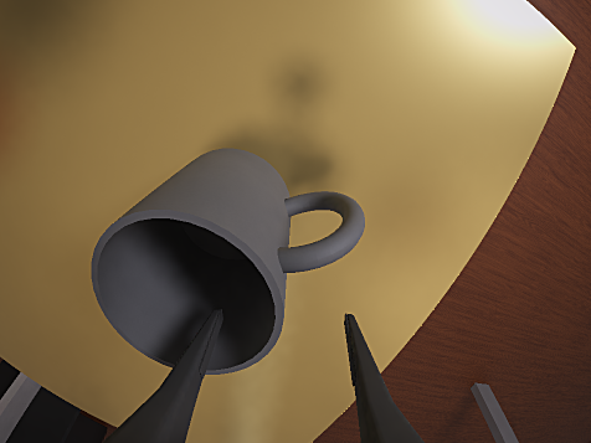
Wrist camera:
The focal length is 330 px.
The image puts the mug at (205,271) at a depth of 19.6 centimetres.
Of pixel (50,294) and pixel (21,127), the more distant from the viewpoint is pixel (50,294).
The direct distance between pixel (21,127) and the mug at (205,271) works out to 18.5 centimetres.
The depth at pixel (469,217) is 20.5 centimetres.
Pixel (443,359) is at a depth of 118.3 centimetres.
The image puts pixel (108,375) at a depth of 28.4 centimetres.
